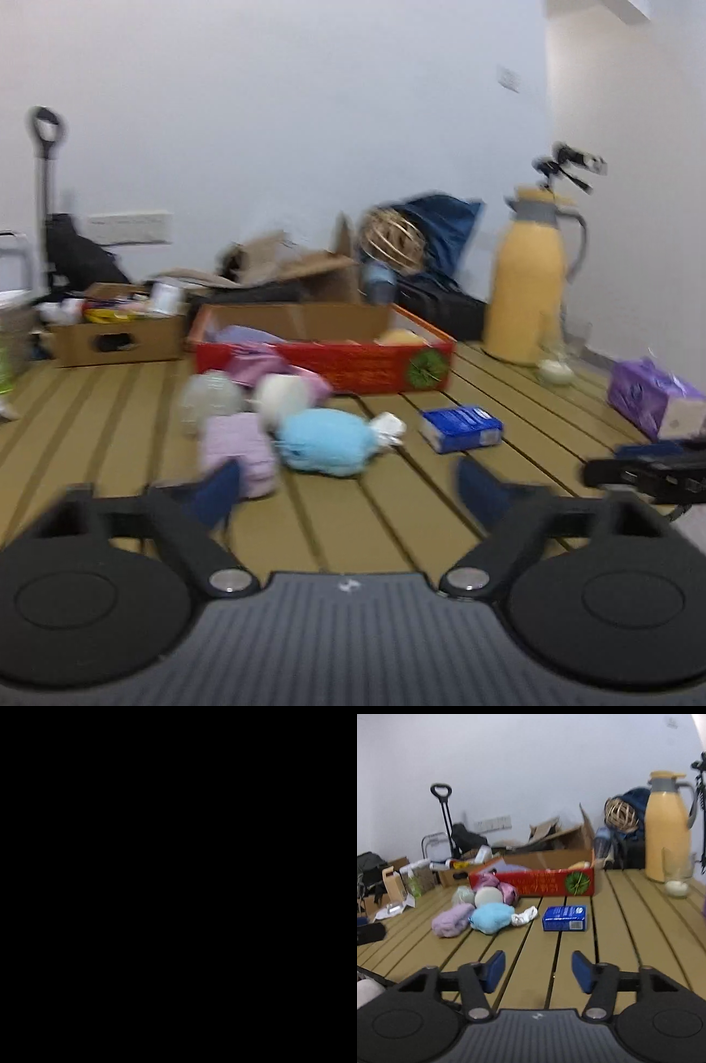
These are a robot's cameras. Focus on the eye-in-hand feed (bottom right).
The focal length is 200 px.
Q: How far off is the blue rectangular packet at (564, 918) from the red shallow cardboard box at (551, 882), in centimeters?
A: 15.5 centimeters
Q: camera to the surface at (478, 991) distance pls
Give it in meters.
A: 0.067 meters
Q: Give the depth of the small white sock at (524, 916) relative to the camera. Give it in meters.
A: 0.382 meters
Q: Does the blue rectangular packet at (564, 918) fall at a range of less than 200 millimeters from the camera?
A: no
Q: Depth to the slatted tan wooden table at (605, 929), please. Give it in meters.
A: 0.319 meters
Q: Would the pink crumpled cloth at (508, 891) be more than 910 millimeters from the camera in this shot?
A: no
